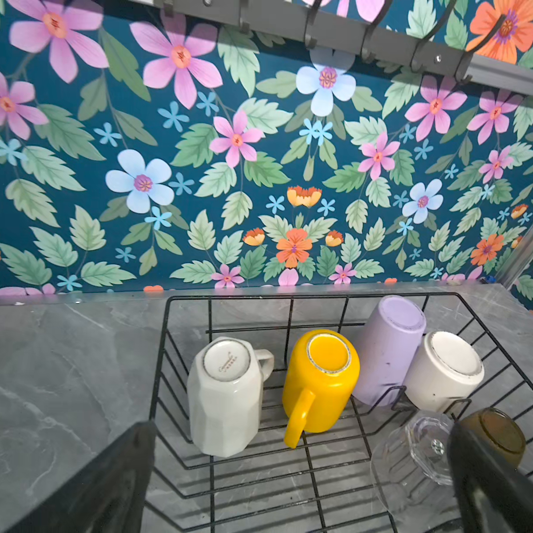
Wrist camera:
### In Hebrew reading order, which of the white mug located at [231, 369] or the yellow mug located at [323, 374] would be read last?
the white mug

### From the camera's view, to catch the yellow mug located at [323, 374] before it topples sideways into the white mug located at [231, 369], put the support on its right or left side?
left

